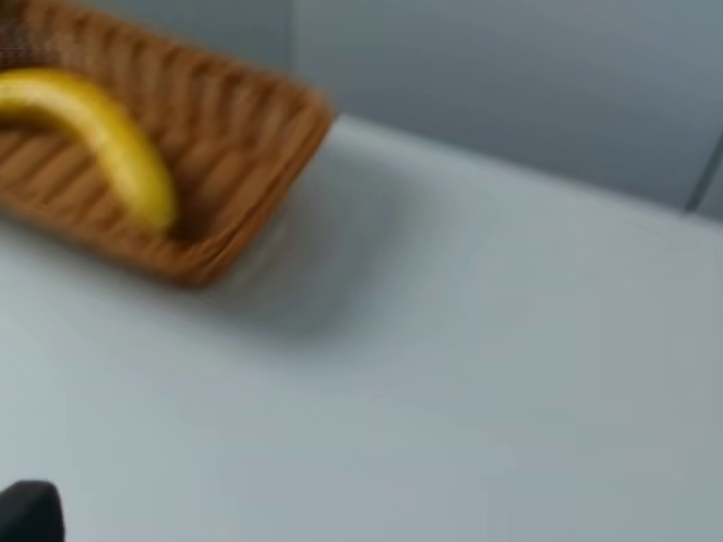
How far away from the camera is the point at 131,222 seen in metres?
0.605

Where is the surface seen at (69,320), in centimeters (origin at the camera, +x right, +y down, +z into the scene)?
(-18.4, 3.1, 57.8)

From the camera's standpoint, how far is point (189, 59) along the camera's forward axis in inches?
26.29

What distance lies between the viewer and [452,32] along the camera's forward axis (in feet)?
2.630

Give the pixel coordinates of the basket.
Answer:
(258, 171)

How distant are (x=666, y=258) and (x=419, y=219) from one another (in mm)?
184

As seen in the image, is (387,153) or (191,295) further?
(387,153)

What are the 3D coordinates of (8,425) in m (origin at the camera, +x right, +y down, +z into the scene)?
(-0.202, 0.088, 0.525)

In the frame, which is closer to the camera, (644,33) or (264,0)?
(644,33)

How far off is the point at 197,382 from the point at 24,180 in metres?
0.205

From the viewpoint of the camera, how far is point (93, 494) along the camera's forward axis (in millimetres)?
501

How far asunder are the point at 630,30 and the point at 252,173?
0.330m

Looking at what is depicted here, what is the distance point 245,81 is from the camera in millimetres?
657

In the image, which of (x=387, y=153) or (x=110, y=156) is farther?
(x=387, y=153)

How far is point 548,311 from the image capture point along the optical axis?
24.41 inches

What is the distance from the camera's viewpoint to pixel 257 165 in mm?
669

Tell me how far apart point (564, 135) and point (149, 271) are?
418 millimetres

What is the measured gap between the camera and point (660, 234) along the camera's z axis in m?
0.680
